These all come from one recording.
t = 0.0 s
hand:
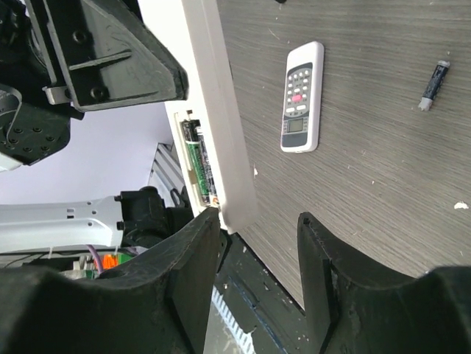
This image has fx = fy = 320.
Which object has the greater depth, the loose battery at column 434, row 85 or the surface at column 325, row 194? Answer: The surface at column 325, row 194 is further away.
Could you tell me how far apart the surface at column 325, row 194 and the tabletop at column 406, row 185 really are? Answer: ~0.096 metres
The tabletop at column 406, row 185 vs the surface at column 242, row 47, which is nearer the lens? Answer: The tabletop at column 406, row 185 is nearer.
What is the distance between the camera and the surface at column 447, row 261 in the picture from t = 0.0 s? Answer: About 0.243 metres from the camera.
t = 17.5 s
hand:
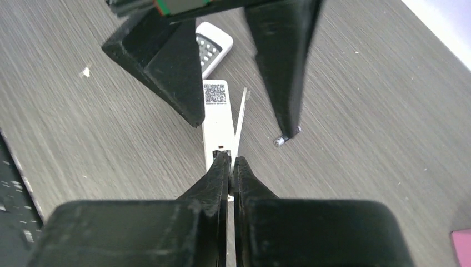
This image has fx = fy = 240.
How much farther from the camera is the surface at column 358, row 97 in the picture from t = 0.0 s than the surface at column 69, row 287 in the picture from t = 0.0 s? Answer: I'd say 0.290 metres.
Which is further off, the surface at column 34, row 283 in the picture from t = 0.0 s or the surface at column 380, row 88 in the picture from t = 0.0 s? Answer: The surface at column 380, row 88 in the picture from t = 0.0 s is farther.
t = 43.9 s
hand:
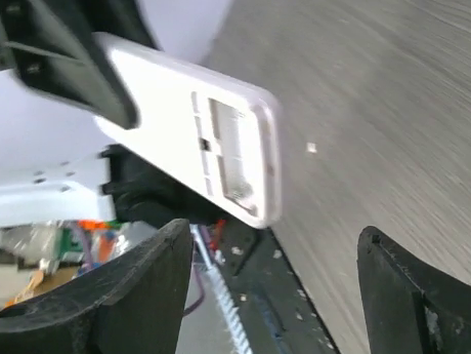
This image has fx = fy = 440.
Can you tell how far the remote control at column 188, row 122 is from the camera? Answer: 0.171 metres.
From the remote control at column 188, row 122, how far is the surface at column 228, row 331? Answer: Looks like 0.405 metres.
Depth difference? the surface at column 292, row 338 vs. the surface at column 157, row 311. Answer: That's about 0.312 metres.
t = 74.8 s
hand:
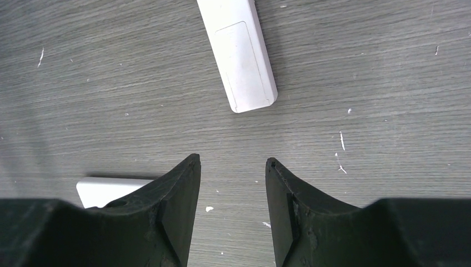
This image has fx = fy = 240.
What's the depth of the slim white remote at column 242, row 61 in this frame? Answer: That's 0.173 metres.
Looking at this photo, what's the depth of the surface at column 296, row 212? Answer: About 0.070 metres.
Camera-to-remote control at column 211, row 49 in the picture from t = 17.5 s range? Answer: That's 0.327 metres.
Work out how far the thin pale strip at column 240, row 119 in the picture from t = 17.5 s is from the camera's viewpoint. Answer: Roughly 0.310 metres.
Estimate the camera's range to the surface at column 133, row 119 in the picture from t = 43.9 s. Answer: It's 0.203 metres away.
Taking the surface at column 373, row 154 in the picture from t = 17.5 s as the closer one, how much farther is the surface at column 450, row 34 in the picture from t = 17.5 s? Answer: Something like 0.138 metres.
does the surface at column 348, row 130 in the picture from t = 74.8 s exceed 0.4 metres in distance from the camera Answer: No
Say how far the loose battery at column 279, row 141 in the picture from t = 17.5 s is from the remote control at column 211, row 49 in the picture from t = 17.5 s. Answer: About 0.155 metres, straight-line.
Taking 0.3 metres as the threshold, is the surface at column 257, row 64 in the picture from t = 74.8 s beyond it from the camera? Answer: No
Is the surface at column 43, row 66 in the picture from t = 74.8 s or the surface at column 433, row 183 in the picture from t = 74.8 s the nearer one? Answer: The surface at column 433, row 183 in the picture from t = 74.8 s sits closer.
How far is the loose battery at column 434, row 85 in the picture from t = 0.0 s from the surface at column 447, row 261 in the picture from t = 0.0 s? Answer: About 0.148 metres.
